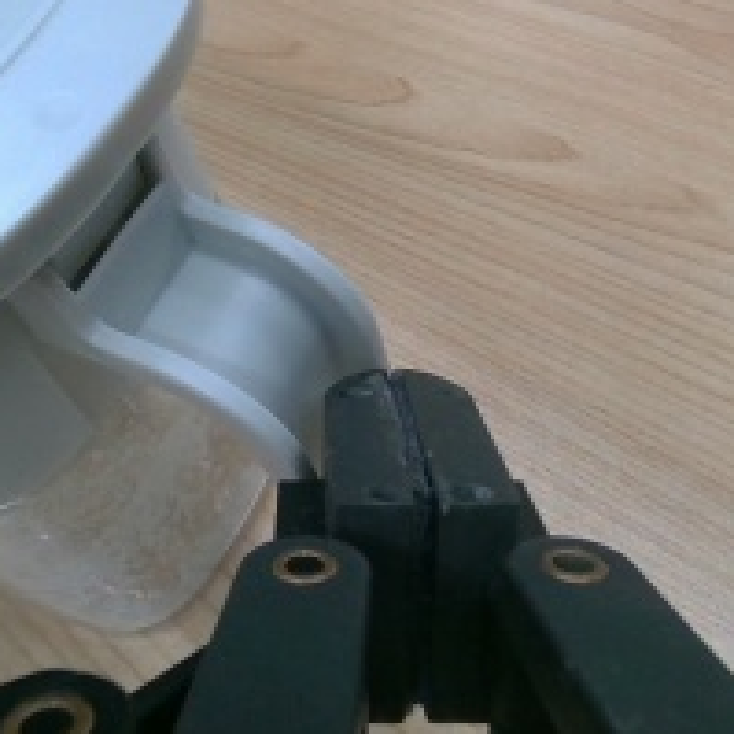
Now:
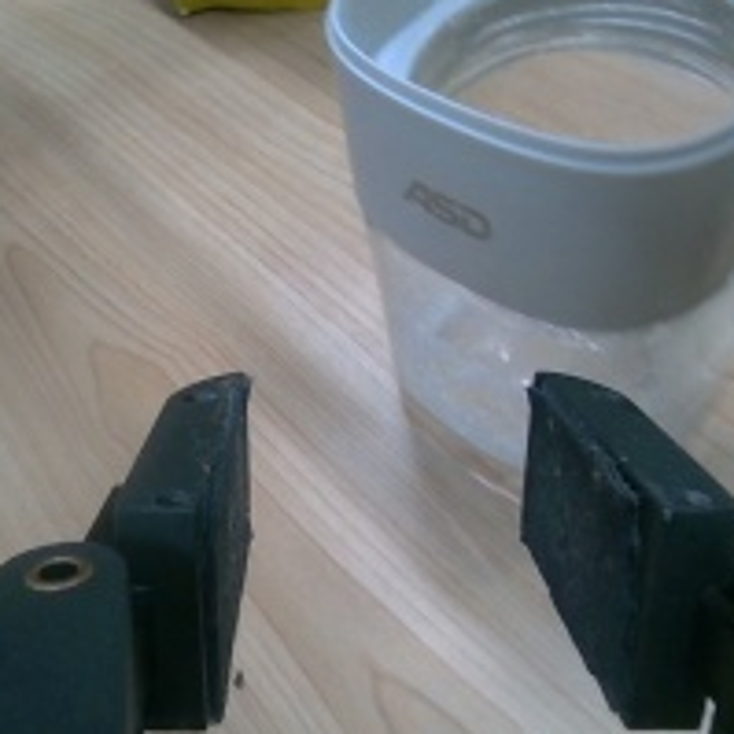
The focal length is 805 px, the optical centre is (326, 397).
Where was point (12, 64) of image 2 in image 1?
out of view
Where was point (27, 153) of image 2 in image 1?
out of view
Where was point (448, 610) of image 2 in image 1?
out of view
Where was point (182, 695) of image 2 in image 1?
on the gripper
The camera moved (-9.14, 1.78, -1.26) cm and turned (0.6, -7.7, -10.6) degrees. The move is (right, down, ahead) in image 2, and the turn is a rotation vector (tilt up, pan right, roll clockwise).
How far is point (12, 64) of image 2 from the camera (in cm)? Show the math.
Match in image 1: out of view, so can't triangulate
Estimated depth ≈ 33.0 cm
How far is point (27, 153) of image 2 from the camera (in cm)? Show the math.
Match in image 1: out of view, so can't triangulate
Estimated depth ≈ 29.6 cm
